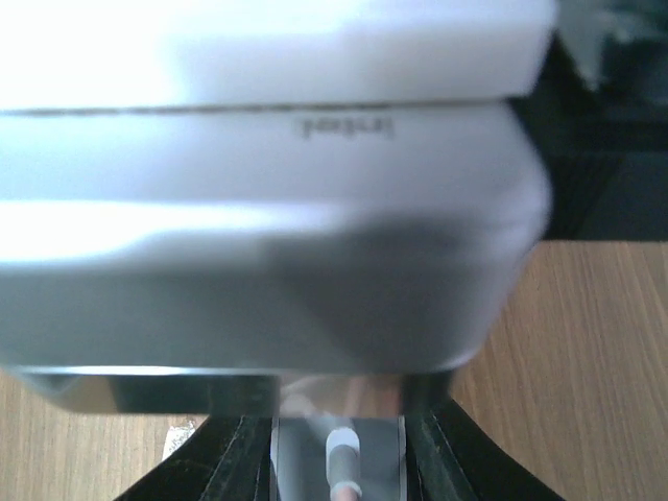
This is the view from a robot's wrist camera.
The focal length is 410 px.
Does the camera see point (314,470) from a shorter distance than point (589,449)?

yep

Need depth of point (629,245) from the camera. (in meters)

0.236 m

Please report the distance between the lens and point (452,412). (in meters)

0.074 m

